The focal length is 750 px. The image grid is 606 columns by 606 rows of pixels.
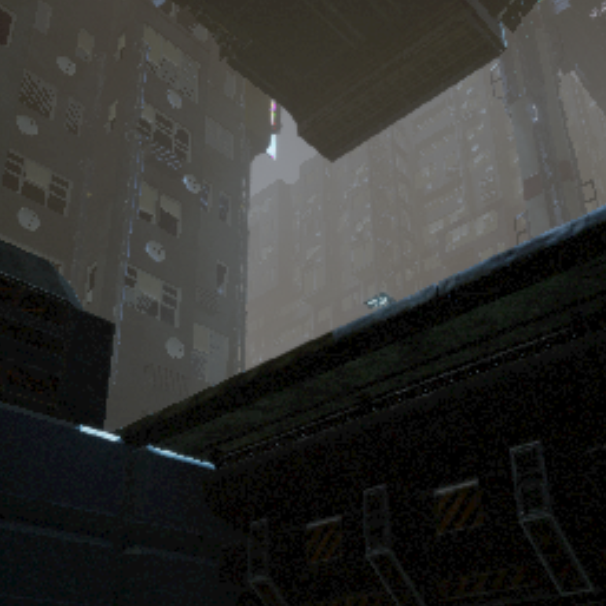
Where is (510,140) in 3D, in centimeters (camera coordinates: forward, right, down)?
(6097, 1662, -1265)

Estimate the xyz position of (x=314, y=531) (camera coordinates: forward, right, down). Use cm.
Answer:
(628, 11, 197)

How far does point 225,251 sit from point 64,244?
6368mm

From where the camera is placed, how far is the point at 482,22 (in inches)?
783

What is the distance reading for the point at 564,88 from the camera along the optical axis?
67.6 meters

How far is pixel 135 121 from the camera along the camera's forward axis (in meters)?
23.1

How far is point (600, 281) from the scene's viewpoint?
5.04 m

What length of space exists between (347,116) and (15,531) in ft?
60.4

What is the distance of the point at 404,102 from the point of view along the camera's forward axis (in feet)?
71.9

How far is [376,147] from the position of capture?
72.4 meters

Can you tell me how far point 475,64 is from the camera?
2080 centimetres

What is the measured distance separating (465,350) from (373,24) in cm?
1643

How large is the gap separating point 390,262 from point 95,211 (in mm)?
45602

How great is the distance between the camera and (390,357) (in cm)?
595

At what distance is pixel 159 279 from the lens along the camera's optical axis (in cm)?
2192

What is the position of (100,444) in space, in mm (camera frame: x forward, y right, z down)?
(6592, -1761, 1262)

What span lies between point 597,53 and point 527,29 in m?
5.96

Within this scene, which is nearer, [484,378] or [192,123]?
[484,378]

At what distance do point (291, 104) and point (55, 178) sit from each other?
23.4 feet
